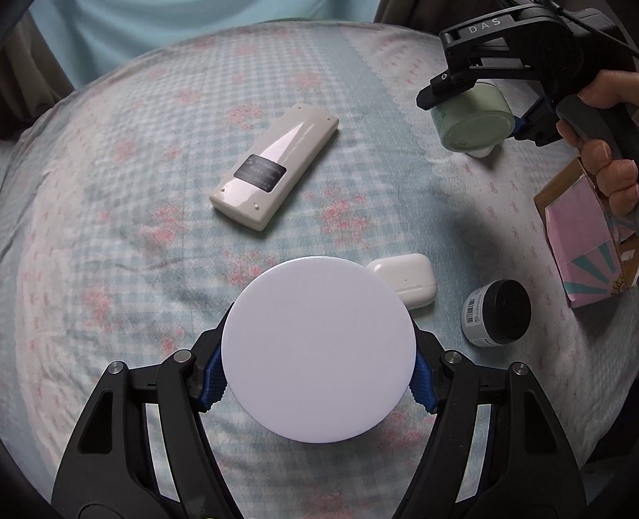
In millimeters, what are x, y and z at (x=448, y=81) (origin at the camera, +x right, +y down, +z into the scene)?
(87, -118, 119)

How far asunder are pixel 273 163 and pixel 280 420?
196 mm

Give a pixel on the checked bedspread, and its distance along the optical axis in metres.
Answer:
[116, 239], 0.188 metres

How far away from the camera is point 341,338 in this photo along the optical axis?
8.0 cm

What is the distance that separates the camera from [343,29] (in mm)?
353

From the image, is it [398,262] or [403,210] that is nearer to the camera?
[398,262]

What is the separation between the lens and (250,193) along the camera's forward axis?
0.195 meters

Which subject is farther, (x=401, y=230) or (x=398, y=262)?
(x=401, y=230)

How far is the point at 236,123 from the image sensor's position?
24.2 centimetres

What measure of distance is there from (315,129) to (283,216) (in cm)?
9.9

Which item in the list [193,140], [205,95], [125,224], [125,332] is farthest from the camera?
[205,95]

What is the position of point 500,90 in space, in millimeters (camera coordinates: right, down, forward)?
(403, -364, 343)

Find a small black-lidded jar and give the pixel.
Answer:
(497,314)

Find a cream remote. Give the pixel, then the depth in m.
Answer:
(274, 168), 0.205 m

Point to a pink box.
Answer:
(586, 239)

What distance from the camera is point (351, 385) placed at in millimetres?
75

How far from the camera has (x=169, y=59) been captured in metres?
0.300

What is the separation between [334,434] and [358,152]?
0.245 m

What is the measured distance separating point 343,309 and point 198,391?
0.183 feet

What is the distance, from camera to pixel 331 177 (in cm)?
22.8

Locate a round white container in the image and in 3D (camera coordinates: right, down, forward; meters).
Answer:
(319, 344), at (0.000, 0.028, 0.079)

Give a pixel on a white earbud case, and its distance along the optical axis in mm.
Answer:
(404, 279), 182 mm

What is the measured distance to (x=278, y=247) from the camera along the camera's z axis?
0.200 meters
